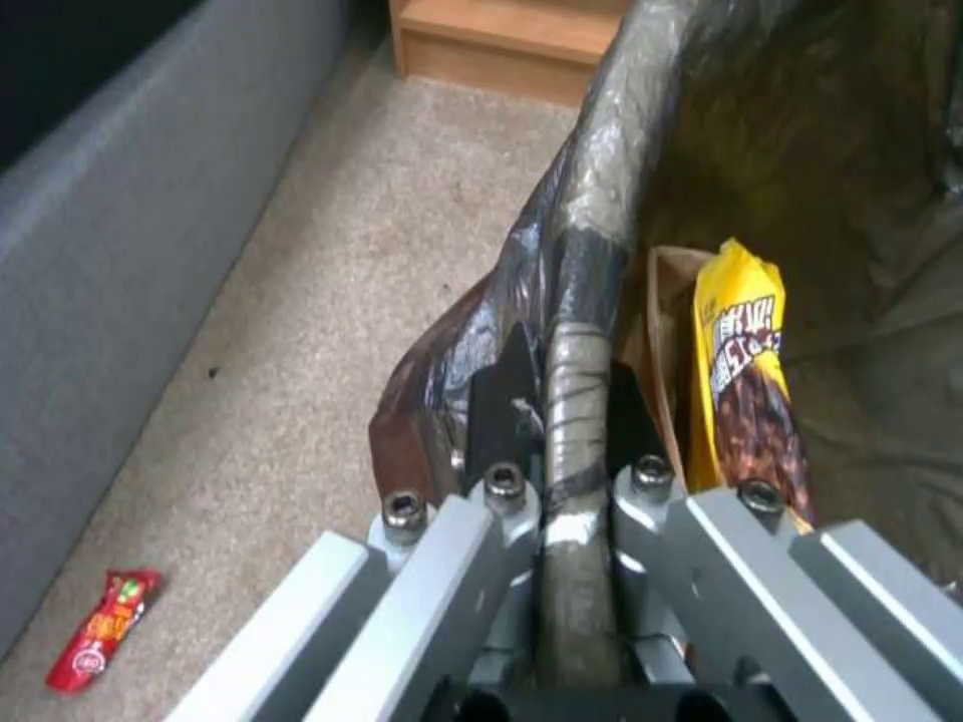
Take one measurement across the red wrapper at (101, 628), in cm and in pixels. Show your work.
Actual size ≈ 2.8 cm
Endpoints: (86, 619), (122, 640)
Apparent size = √((122 − 86)² + (640 − 619)²) = 42 px
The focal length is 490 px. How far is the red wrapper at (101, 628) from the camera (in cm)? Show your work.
Distance = focal length × actual size ÷ apparent size = 490 × 2.8 ÷ 42 = 32.7 cm
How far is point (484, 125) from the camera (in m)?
0.653
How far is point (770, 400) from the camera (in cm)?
20.9
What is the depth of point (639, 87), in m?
0.105
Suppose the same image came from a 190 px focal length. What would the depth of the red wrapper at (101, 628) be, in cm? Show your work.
Distance = focal length × actual size ÷ apparent size = 190 × 2.8 ÷ 42 = 12.7 cm
